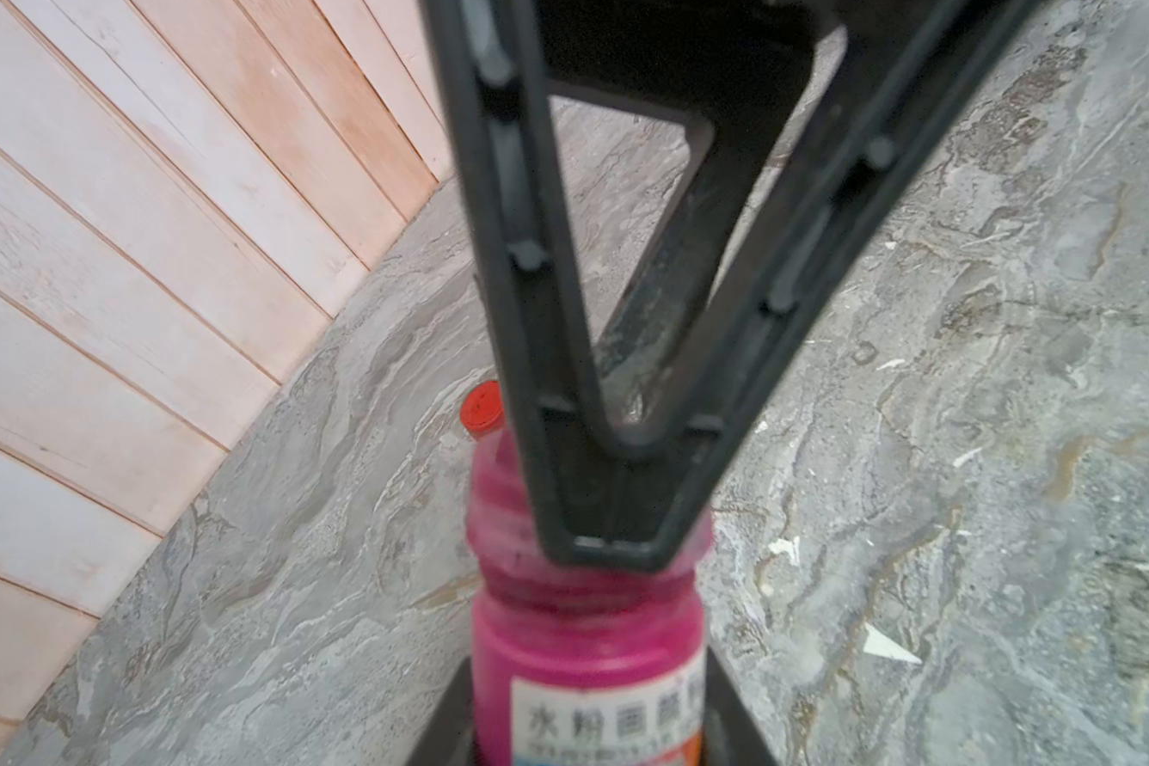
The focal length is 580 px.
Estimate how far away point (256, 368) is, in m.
0.509
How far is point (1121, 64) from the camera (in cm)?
33.4
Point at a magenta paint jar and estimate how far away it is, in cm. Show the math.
Position in the image: (545, 713)
Edge pixels: (473, 632), (703, 644)
Size in the image = sqrt((703 - 473)**2 + (644 - 632)**2) = 230 px
True size ~ 2.9 cm
Distance = focal length * true size / size in the image = 580 * 2.9 / 230 = 7.3 cm
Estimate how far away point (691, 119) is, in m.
0.097
